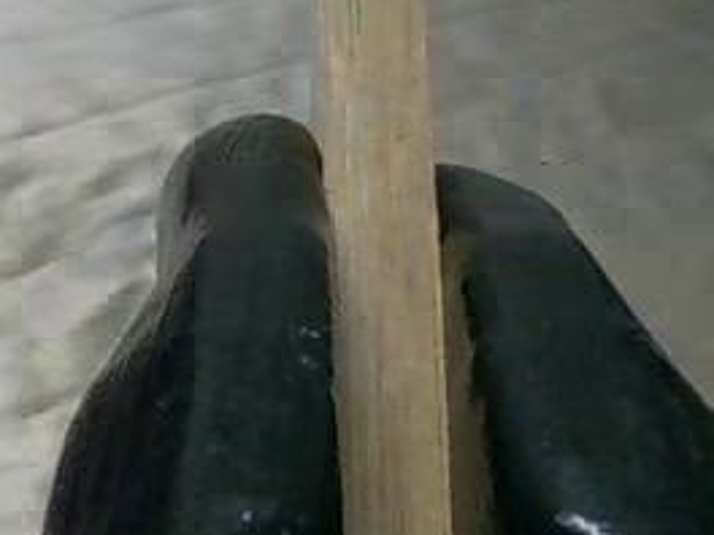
Point (68, 60): less than 1.8 meters from camera? (Y/N) Answer: Y.
Point (163, 14): less than 0.51 meters from camera? (Y/N) Answer: N.
Point (466, 249): less than 0.04 meters from camera? (Y/N) Answer: N.
Point (550, 457): less than 0.1 meters from camera? (Y/N) Answer: Y.
Point (82, 47): less than 1.3 meters from camera? (Y/N) Answer: Y.
